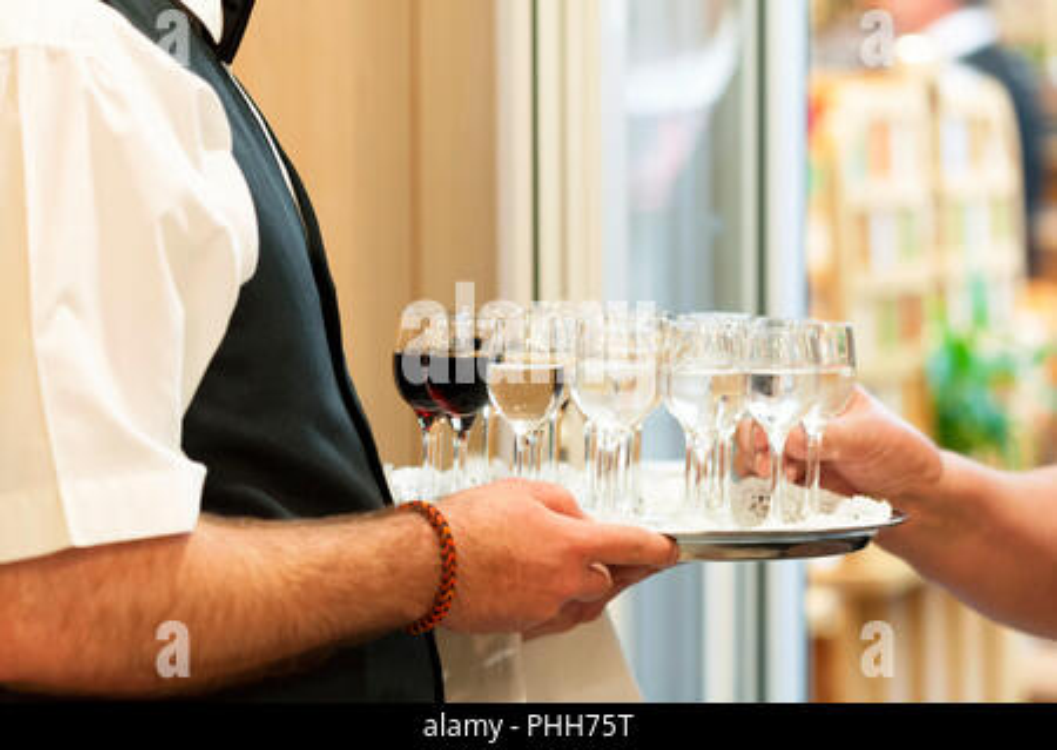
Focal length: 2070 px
Question: The red beaded bracelet at (445, 567) and the wine glass at (616, 396): which is the larger item?
Answer: The wine glass

Question: need width of the wine glass at (616, 396)
Answer: 0.2 ft

Question: how long is the thing, the glass of red wine at (416, 379)
Answer: 0.5 ft

